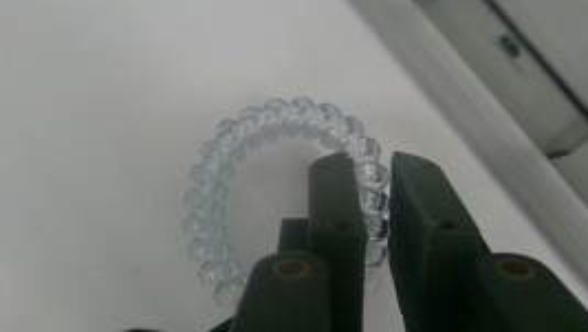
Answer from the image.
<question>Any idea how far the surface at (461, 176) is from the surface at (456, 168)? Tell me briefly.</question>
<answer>The distance of the surface at (461, 176) from the surface at (456, 168) is about 3 mm.</answer>
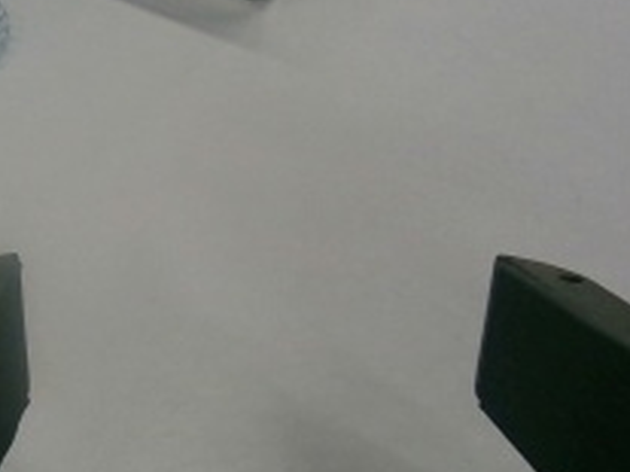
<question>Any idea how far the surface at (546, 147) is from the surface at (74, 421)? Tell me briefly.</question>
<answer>The distance of the surface at (546, 147) from the surface at (74, 421) is about 142 mm.</answer>
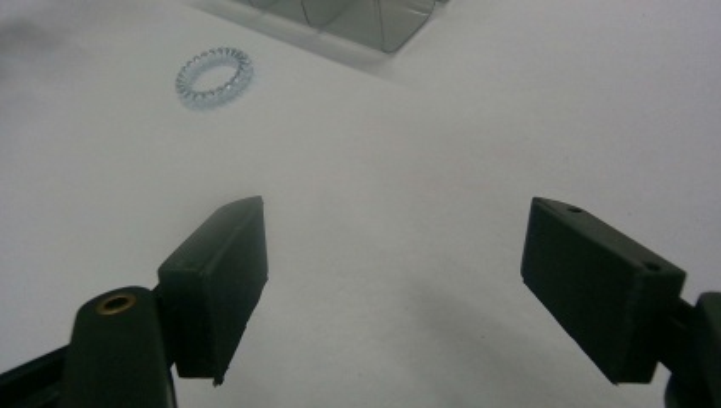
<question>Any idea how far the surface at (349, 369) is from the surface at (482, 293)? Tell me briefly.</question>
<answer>The distance of the surface at (349, 369) from the surface at (482, 293) is about 58 mm.</answer>
